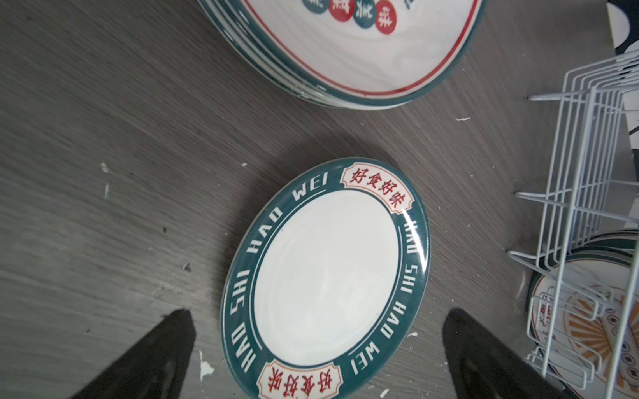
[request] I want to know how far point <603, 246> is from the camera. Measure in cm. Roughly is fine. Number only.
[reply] 38
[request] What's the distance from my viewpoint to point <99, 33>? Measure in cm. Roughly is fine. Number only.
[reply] 11
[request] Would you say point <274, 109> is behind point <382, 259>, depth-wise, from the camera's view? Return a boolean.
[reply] False
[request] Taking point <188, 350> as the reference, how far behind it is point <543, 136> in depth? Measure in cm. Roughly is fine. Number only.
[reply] 25
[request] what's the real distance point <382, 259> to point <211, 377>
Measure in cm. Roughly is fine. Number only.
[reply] 15
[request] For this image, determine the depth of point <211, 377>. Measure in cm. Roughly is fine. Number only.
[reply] 18
